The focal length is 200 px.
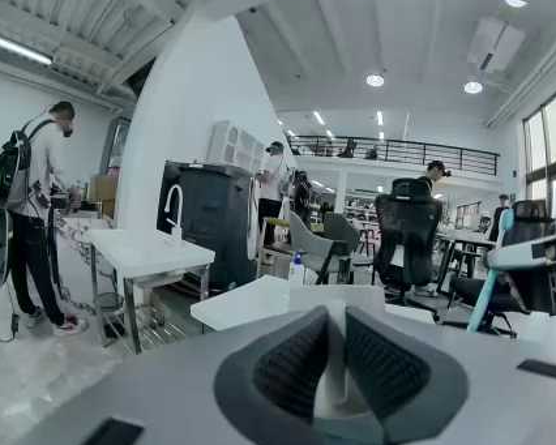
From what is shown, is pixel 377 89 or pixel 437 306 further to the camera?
pixel 377 89

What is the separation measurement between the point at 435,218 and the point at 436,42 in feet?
17.516

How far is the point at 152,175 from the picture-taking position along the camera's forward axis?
137.9cm

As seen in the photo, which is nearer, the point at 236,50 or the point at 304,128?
the point at 236,50

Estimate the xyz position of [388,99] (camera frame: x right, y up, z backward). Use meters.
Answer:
(3.251, 3.886, -4.785)

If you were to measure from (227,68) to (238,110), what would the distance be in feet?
2.202

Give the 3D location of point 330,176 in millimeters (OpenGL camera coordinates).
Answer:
(1727, 1538, -6281)

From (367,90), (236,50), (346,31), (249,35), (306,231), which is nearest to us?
(306,231)

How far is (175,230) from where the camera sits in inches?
44.29

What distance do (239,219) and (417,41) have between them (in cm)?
585.3

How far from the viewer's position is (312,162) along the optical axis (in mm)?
6395

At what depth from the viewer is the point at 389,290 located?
1.600 metres

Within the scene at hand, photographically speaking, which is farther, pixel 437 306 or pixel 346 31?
pixel 346 31

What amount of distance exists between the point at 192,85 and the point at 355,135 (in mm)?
5895

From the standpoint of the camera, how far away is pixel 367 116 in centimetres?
556.6

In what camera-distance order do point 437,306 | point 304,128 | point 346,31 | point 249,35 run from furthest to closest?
point 304,128, point 249,35, point 346,31, point 437,306

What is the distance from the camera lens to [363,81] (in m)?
4.987

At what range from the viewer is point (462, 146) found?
3985 mm

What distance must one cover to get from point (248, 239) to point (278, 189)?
4.289 ft

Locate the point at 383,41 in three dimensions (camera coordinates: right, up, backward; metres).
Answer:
(2.408, 4.763, -3.395)

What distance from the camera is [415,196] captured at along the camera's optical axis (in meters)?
1.085

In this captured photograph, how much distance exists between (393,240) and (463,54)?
222.75 inches

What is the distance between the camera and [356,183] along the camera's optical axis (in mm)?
5797
